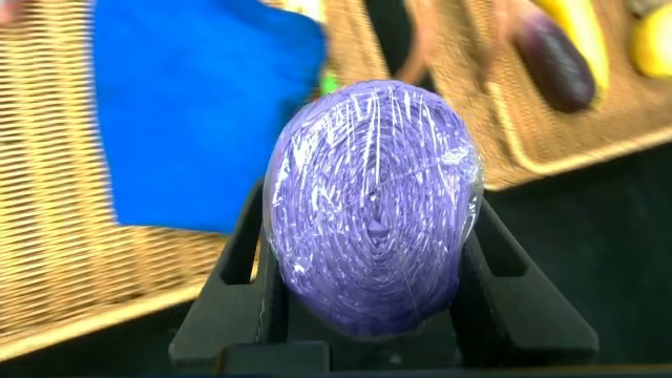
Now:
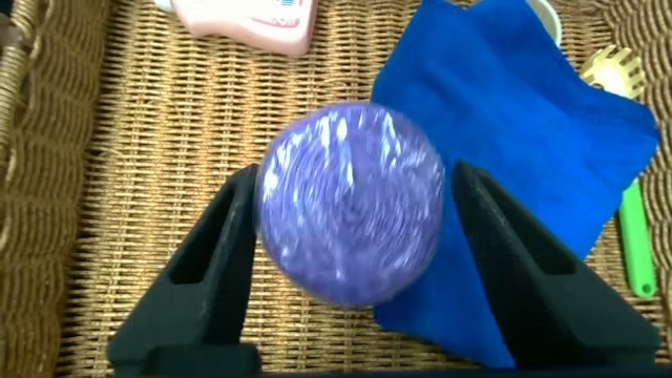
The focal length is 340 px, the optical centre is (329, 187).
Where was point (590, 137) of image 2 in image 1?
[277, 50]
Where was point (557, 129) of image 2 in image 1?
[248, 49]
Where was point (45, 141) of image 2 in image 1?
out of view
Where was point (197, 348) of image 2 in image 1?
on the gripper
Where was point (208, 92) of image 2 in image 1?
out of view
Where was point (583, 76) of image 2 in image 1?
[281, 6]
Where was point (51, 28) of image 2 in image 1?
out of view
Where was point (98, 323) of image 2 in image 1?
out of view
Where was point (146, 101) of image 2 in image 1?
out of view
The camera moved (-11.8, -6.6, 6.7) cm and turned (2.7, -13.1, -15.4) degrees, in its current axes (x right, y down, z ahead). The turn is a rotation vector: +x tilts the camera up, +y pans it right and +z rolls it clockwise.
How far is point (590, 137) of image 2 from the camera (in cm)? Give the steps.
Same point in image 1: (277, 50)
Lens distortion: small
Without the rotation = (277, 50) rotated by (-2.7, 13.1, 15.4) degrees = (390, 69)
Parallax in x = 390 − 590 = -200 px
Pixels from centre = 390 − 329 = 61 px
Depth = (focal length × move right − pixels from centre × move ahead) ÷ parallax = (340 × (-11.8) − 61 × 6.7) ÷ (-200) = (-4012 − 408.7) ÷ (-200) = -4420.7 ÷ (-200) = 22.1 cm
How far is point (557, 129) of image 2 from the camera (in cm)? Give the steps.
Same point in image 1: (248, 49)
Lens distortion: small
Without the rotation = (248, 49) rotated by (-2.7, 13.1, 15.4) degrees = (363, 63)
Parallax in x = 363 − 557 = -194 px
Pixels from centre = 363 − 329 = 34 px
Depth = (focal length × move right − pixels from centre × move ahead) ÷ parallax = (340 × (-11.8) − 34 × 6.7) ÷ (-194) = (-4012 − 227.8) ÷ (-194) = -4239.8 ÷ (-194) = 21.9 cm
